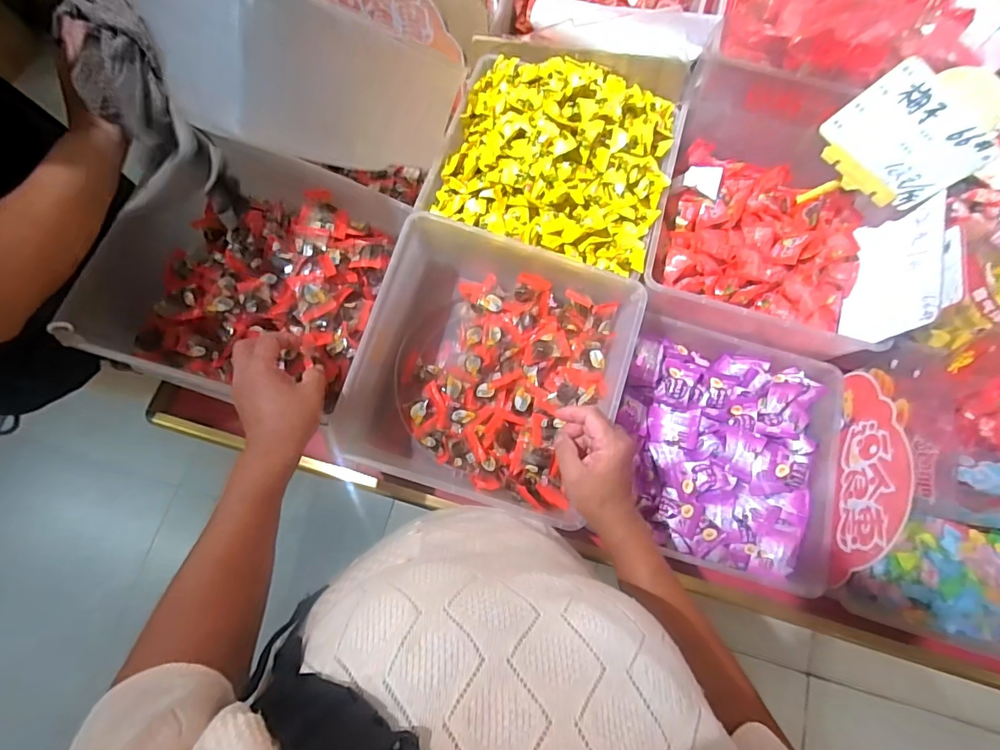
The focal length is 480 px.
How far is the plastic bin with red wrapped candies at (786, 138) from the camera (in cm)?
61.5
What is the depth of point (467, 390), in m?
0.521
